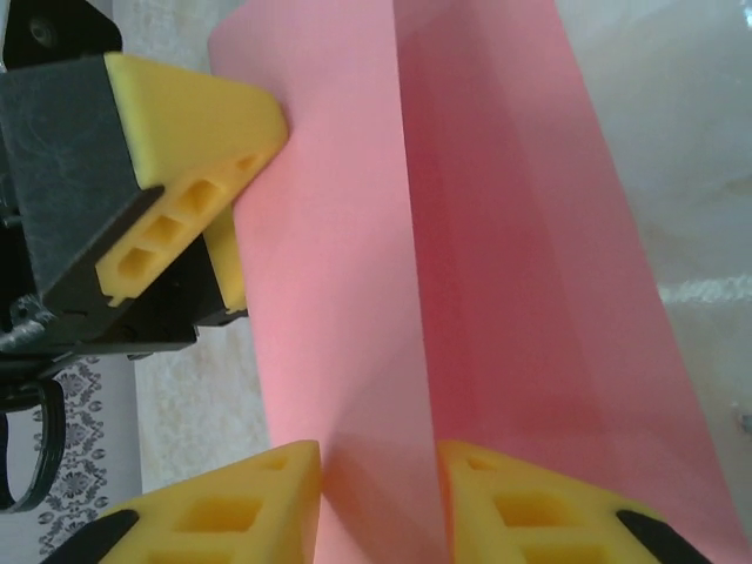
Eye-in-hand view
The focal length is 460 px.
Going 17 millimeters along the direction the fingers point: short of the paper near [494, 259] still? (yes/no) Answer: yes
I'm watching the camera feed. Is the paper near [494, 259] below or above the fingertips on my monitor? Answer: The paper near [494, 259] appears above the fingertips in the camera image.
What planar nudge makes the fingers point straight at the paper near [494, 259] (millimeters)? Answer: Slide 30 millimeters to the right and 27 millimeters up.
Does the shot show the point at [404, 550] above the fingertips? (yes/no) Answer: No.
